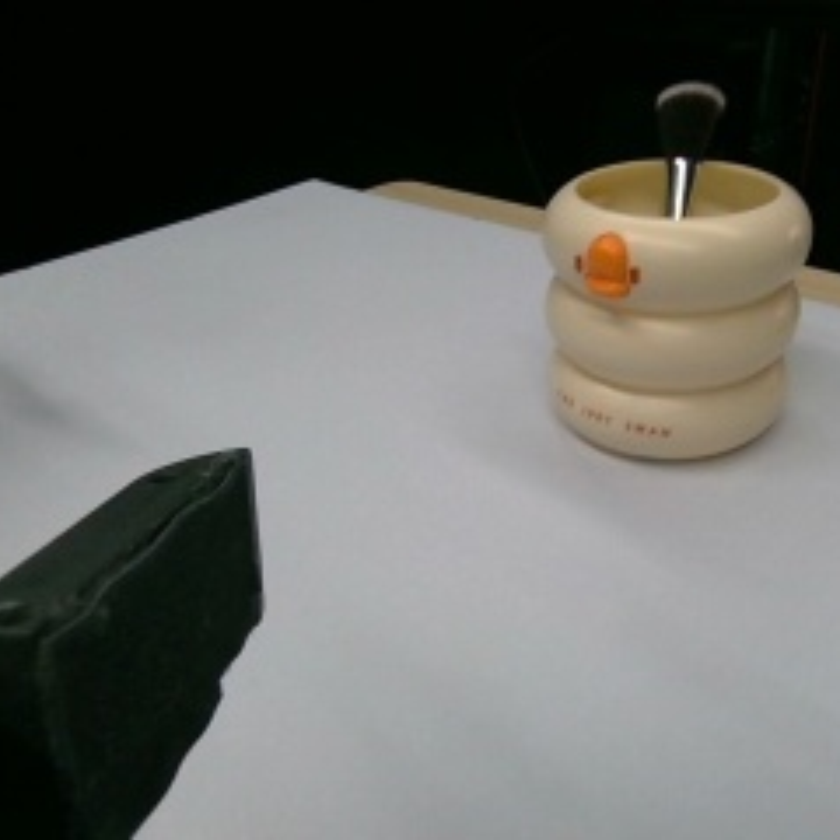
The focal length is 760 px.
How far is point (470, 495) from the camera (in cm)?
29.5
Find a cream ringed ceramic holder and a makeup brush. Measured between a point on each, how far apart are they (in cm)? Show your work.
Cream ringed ceramic holder: at (673, 295), depth ≈ 26.4 cm
Makeup brush: at (691, 99), depth ≈ 30.5 cm
Difference in the image plane ≈ 8.7 cm
Depth difference = 30.5 − 26.4 = 4.1 cm
Straight-line distance = √(difference in the image plane² + depth difference²) = √(8.7² + 4.1²) = 9.6 cm
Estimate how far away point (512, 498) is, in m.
0.292
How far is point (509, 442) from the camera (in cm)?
32.4
